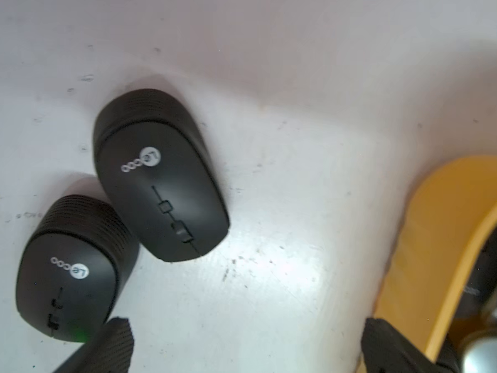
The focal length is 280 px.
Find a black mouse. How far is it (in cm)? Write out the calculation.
Position in the image: (150, 152)
Edge pixels: (123, 94), (193, 258)
Size in pixels = sqrt((193 - 123)**2 + (258 - 94)**2) = 178 px
Physical size ~ 9.7 cm
Depth = focal length * physical size / size in pixels = 280 * 9.7 / 178 = 15.3 cm
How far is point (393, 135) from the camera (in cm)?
17.5
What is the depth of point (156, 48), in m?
0.157
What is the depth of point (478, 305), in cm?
17.2
